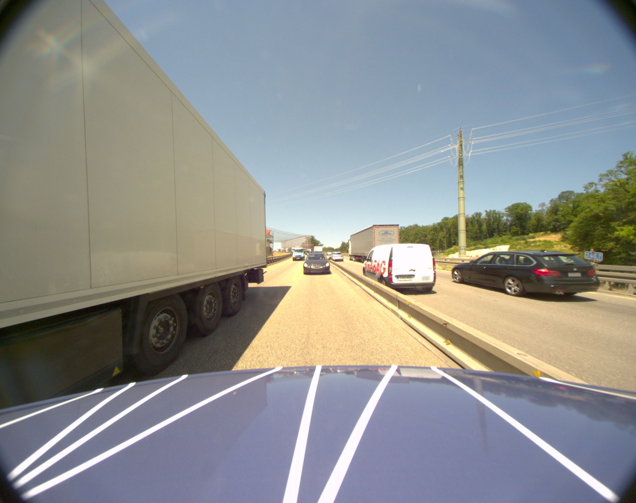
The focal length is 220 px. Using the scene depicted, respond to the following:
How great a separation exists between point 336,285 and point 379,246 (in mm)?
10642

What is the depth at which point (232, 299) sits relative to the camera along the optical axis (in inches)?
222

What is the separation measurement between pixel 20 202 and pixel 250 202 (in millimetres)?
5359

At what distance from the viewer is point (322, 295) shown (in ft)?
27.8

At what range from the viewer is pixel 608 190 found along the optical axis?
49715 millimetres

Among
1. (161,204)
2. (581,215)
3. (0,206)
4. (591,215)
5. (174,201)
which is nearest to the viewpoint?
(0,206)

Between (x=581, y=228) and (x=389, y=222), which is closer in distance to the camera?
(x=389, y=222)

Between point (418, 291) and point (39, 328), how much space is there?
628 centimetres

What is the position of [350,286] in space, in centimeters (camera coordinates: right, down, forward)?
(144, 152, 1037)

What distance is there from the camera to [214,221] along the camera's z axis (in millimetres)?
4401

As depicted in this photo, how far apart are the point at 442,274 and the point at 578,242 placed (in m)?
68.6

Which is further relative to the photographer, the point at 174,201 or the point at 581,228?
the point at 581,228

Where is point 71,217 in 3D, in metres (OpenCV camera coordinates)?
(-2.05, -0.30, 1.84)

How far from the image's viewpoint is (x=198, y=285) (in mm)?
3825

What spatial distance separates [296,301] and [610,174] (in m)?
68.8

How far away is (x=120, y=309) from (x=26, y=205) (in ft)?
3.80

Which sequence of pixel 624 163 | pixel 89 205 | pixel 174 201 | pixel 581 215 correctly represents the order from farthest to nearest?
pixel 581 215 → pixel 624 163 → pixel 174 201 → pixel 89 205

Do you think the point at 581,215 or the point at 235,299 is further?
the point at 581,215

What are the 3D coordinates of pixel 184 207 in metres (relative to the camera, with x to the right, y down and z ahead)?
(-2.06, -0.71, 3.42)

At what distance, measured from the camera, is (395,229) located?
808 inches

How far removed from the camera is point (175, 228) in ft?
10.5

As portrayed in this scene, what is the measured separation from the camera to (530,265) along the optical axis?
670cm

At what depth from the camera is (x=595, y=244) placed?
43.8 metres
